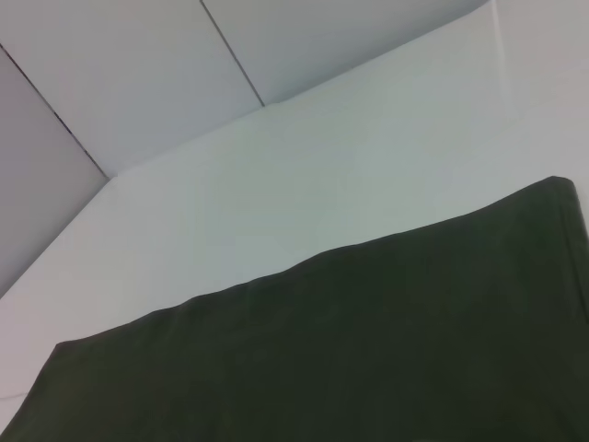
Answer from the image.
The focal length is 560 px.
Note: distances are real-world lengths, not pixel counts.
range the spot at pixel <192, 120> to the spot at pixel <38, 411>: 62.5 centimetres
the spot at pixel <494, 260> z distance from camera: 35.5 centimetres
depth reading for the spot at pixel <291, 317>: 42.5 centimetres
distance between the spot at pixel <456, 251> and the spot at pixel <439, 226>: 4.1 centimetres
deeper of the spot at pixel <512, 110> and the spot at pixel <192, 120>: The spot at pixel <192, 120>
